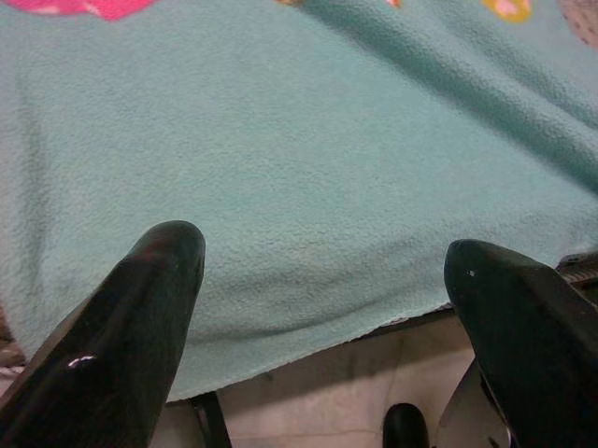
- nearer item, pixel [274, 165] vs pixel [436, 157]: pixel [274, 165]
- depth of pixel [477, 149] (inches): 9.0
- sensor-to-pixel [231, 155] distance (inches): 7.3
- pixel [156, 50] depth (inches): 7.9
- estimated depth of pixel [431, 100] (inches): 9.3
- depth at pixel [359, 122] (inches): 8.5
- straight-line distance pixel [274, 165] to pixel [231, 155] (inches): 0.9
